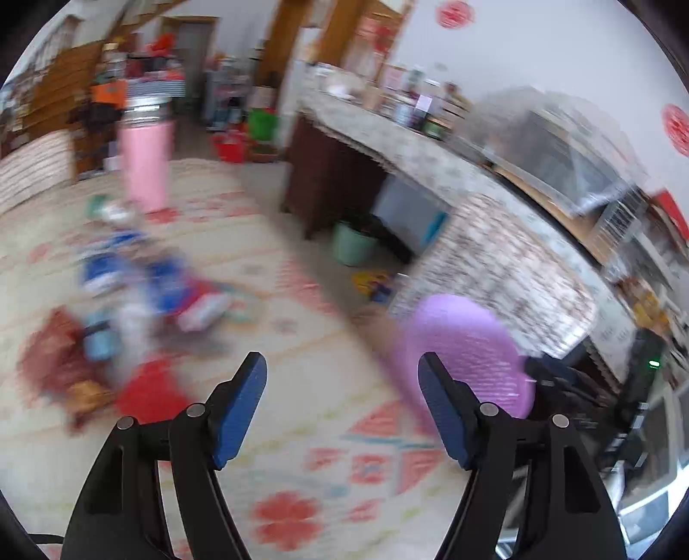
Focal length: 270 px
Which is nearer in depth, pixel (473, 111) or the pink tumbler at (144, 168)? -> pink tumbler at (144, 168)
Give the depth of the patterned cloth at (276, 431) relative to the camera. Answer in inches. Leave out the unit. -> 7.6
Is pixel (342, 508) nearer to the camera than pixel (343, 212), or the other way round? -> pixel (342, 508)
